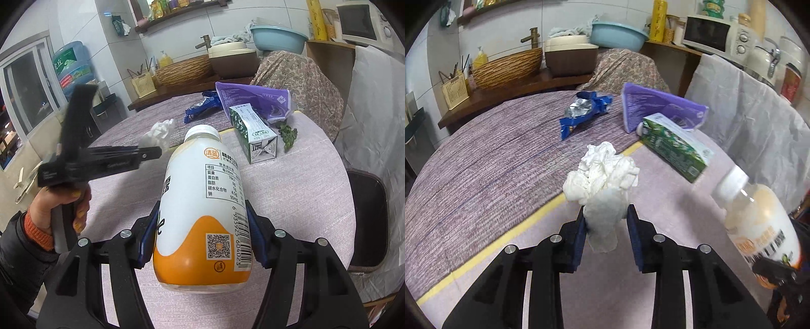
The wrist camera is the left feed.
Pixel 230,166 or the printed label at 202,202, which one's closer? The printed label at 202,202
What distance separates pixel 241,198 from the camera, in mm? 98 millimetres
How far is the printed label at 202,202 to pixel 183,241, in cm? 2.4 centimetres
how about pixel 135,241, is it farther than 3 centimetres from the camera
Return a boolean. True
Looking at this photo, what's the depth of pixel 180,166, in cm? 10.4 centimetres
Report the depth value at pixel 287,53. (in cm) 51.4 centimetres
